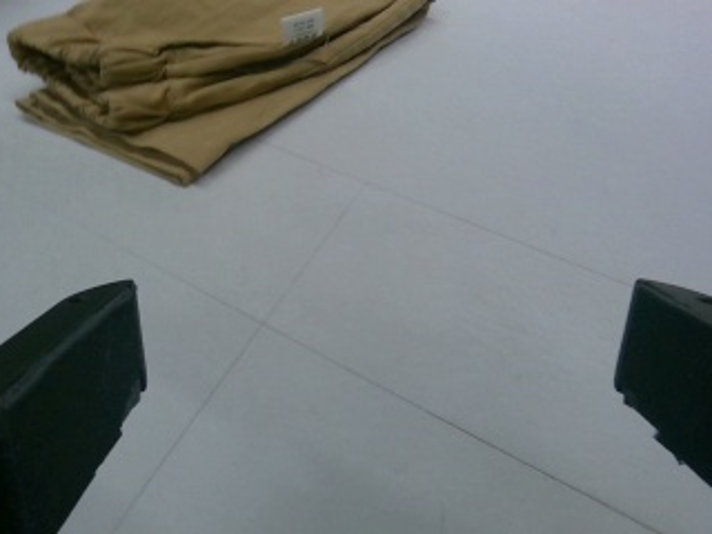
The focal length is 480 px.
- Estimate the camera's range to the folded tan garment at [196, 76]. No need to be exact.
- About 26 centimeters.
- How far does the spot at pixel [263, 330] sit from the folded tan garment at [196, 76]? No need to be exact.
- About 15 centimeters.
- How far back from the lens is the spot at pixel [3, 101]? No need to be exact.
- About 29 centimeters.
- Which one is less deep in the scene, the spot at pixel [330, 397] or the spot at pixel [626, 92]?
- The spot at pixel [330, 397].
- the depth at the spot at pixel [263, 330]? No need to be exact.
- About 20 centimeters.
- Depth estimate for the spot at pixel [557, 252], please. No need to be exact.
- About 23 centimeters.
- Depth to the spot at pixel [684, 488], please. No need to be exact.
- About 17 centimeters.
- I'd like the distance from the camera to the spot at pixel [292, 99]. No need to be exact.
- About 28 centimeters.
